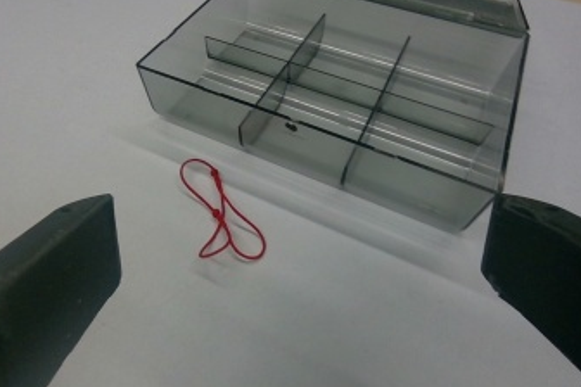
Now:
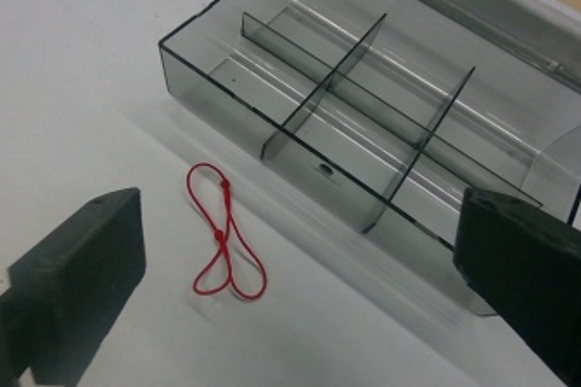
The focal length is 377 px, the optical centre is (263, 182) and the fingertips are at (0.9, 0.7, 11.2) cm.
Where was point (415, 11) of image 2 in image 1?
[350, 6]
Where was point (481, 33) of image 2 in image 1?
[404, 7]
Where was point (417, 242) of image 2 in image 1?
[394, 185]
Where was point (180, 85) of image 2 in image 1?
[164, 103]
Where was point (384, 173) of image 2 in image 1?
[354, 137]
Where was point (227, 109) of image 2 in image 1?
[207, 116]
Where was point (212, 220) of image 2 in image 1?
[208, 203]
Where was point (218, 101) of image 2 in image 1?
[199, 111]
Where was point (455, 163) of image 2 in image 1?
[414, 114]
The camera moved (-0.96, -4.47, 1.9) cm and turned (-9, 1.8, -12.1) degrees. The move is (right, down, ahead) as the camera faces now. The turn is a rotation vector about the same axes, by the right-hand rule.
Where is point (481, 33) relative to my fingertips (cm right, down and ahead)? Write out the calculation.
In image 1: (404, 7)
Lens distortion: small
Corrected for the turn = (404, 7) rotated by (9, -1.8, 12.1) degrees = (444, -32)
Disparity in y = -32 - 33 = -65 px
Pixels from centre = -32 - 182 = -214 px
Depth = (focal length * move down - pixels from centre * move ahead) / disparity = (377 * (-4.47) - (-214) * 1.9) / (-65) = (-1685.19 - (-406.6)) / (-65) = -1278.59 / (-65) = 19.7 cm
Right of the camera: about 11.5 cm
Down from the camera: about -7.9 cm
From the fingertips = (right, down, depth) - fingertips = (11.5, -7.9, 19.7) - (0.9, 0.7, 11.2) = (10.6, -8.6, 8.5) cm
Between the fingers? no
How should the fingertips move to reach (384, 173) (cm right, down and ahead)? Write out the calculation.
In image 1: (354, 137)
Lens distortion: small
Corrected for the turn = (354, 137) rotated by (9, -1.8, 12.1) degrees = (358, 96)
Disparity in y = 96 - 173 = -77 px
Pixels from centre = 96 - 182 = -86 px
Depth = (focal length * move down - pixels from centre * move ahead) / disparity = (377 * (-4.47) - (-86) * 1.9) / (-77) = (-1685.19 - (-163.4)) / (-77) = -1521.79 / (-77) = 19.8 cm
Right of the camera = (x - centre x) * depth / focal length = (384 - 263) * 19.8 / 377 = 6.4 cm
Down from the camera = (y - centre y) * depth / focal length = (173 - 182) * 19.8 / 377 = -0.5 cm
From the fingertips = (right, down, depth) - fingertips = (6.4, -0.5, 19.8) - (0.9, 0.7, 11.2) = (5.5, -1.2, 8.6) cm
Between the fingers? no
